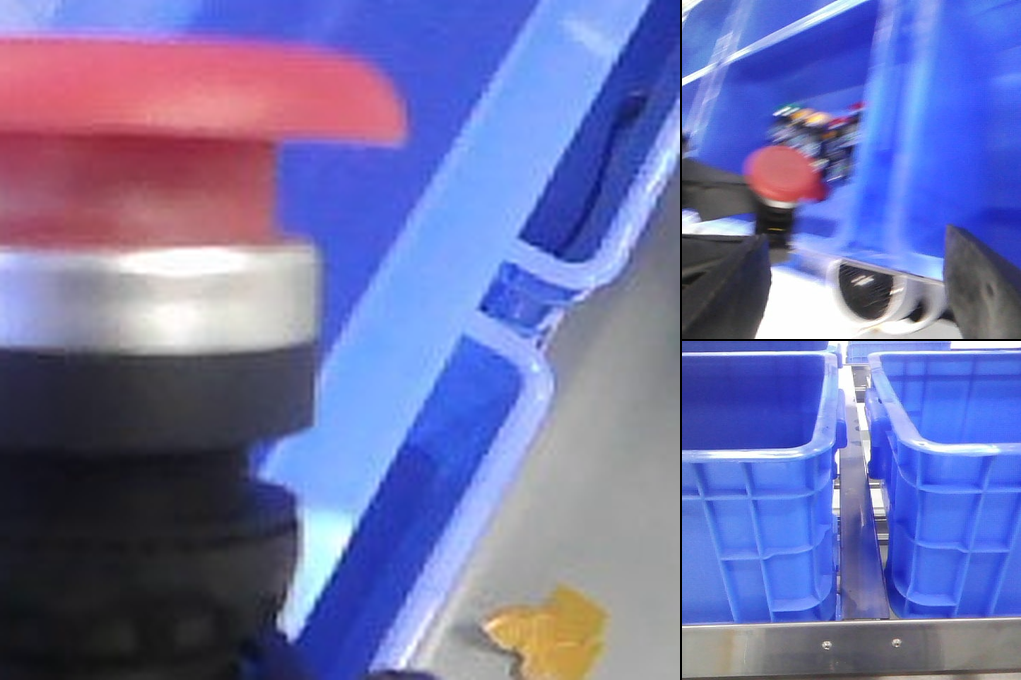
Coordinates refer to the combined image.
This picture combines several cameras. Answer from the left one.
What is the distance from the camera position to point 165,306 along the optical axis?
0.100 m

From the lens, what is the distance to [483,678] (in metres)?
1.253

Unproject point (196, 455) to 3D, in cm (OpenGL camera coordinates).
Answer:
(-0.9, -0.7, -10.5)

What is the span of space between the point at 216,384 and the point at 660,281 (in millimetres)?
1349

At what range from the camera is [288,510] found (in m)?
0.109

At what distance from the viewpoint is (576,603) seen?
128.3 centimetres

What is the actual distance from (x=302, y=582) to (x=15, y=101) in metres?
0.138

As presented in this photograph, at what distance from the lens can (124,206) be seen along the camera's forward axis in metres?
0.099

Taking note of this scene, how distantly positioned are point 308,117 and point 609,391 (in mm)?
1291

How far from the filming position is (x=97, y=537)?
101 millimetres

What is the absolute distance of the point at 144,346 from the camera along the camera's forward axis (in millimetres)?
100

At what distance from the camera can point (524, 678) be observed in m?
1.254

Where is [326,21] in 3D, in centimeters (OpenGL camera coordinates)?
(-0.4, 8.9, -47.8)
